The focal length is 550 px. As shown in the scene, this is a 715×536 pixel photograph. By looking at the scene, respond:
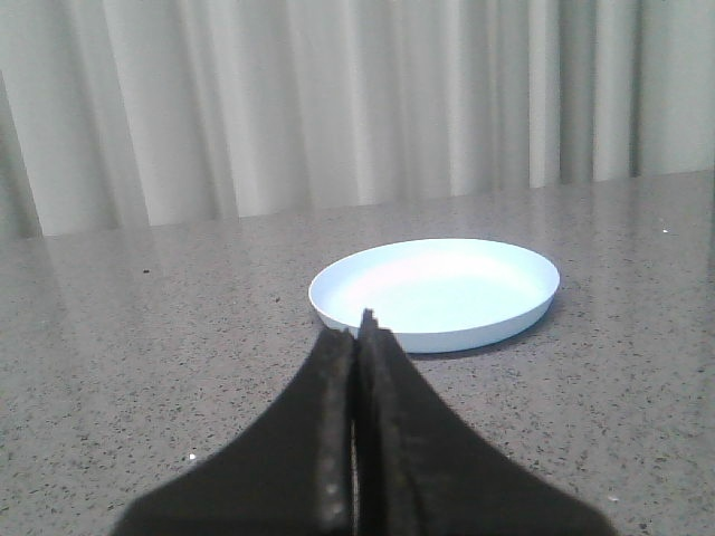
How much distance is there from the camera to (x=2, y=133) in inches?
29.70

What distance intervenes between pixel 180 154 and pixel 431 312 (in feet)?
1.63

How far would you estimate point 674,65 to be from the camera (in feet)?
2.34

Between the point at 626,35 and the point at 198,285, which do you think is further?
the point at 626,35

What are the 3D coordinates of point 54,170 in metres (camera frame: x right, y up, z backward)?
(-0.419, 0.100, -0.760)

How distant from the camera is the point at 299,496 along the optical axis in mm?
60

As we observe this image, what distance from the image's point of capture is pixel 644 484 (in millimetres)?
225

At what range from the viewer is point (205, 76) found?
0.73 meters

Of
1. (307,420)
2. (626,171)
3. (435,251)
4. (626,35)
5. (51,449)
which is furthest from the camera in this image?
(626,171)

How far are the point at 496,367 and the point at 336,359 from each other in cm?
24.0

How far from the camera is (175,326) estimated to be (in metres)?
0.43

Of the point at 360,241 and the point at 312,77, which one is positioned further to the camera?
the point at 312,77

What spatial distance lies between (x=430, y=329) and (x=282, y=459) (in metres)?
0.31

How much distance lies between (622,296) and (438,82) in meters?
0.42

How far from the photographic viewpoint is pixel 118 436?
11.79 inches

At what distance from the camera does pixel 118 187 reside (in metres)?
0.79

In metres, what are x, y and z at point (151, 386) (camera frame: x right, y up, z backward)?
(-0.130, -0.090, -0.346)
